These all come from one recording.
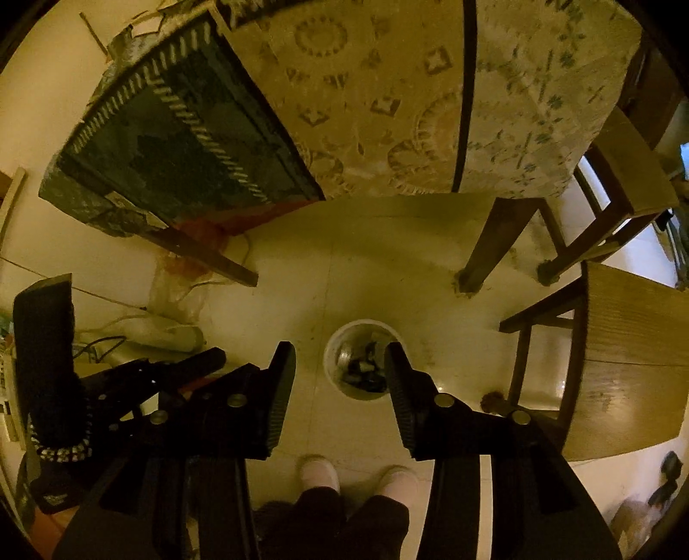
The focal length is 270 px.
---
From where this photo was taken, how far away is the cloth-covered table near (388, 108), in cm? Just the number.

14.3

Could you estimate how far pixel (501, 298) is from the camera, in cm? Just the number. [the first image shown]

63.2

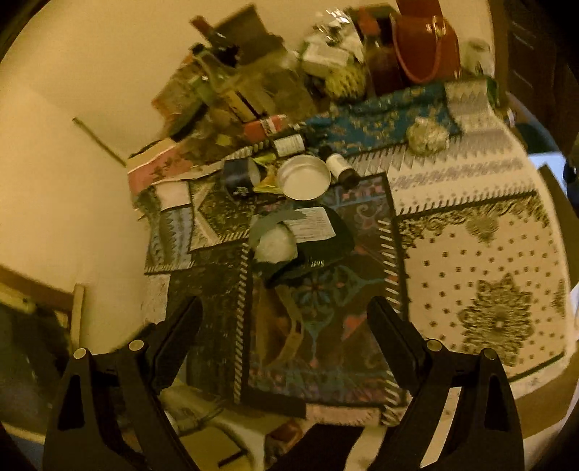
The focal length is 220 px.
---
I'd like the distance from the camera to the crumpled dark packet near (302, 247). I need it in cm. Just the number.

21.7

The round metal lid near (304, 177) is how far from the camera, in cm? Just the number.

29.6

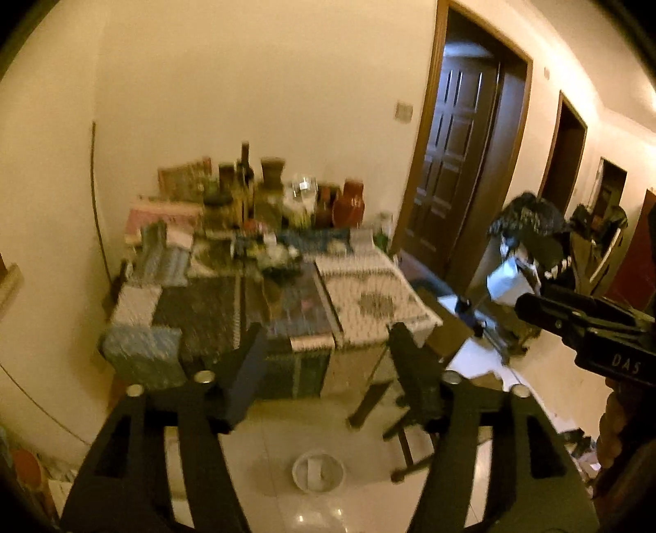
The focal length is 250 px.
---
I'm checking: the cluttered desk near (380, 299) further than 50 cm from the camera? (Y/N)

Y.

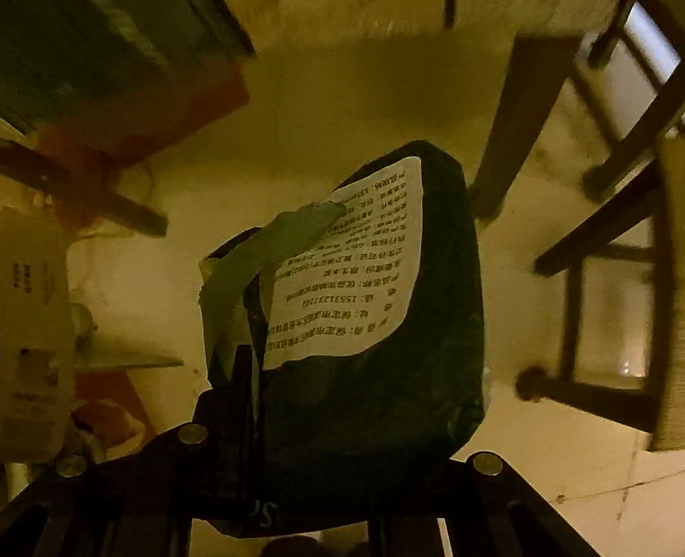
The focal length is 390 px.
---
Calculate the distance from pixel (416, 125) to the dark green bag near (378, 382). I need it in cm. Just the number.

75.4

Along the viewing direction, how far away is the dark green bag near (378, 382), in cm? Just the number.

7.0

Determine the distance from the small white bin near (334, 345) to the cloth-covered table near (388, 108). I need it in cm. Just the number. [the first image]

50.5

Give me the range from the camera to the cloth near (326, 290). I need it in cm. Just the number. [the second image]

24.8

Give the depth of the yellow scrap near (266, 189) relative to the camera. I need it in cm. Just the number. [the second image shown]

32.9

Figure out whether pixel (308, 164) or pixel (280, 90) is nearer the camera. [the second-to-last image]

pixel (280, 90)

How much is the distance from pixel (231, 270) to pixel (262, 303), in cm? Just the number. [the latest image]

1.8

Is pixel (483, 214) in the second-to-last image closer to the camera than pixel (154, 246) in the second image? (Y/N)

N.

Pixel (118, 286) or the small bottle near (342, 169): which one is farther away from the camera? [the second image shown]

pixel (118, 286)

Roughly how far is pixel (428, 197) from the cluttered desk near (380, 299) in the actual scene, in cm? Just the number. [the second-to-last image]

172.9

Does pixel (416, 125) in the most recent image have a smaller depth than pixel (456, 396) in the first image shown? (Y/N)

N.

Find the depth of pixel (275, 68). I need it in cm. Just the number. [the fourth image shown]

81.7

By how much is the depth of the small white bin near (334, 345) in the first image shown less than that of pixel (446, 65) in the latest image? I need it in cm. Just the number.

16.5

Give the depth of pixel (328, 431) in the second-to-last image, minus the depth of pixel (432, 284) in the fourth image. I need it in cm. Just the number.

84.9

